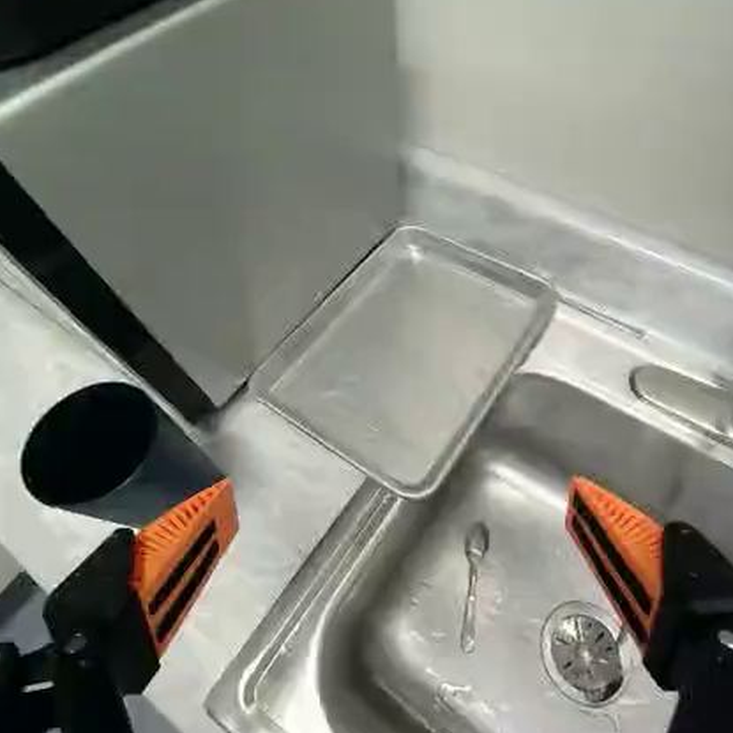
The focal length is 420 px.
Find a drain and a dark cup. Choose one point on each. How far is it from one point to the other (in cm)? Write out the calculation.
Drain: pixel (585, 654), depth ≈ 54.1 cm
Dark cup: pixel (110, 454), depth ≈ 34.6 cm
Offset across the image ≈ 55.5 cm
Depth offset = 54.1 − 34.6 = 19.5 cm
Total distance = √(offset across the image² + depth offset²) = √(55.5² + 19.5²) = 58.8 cm
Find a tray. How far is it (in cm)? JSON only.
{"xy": [414, 350], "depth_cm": 50.5}
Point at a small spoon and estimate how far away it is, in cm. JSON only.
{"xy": [474, 576], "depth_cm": 58.0}
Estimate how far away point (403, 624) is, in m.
0.55
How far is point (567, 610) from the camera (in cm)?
56.4
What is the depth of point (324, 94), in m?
0.35
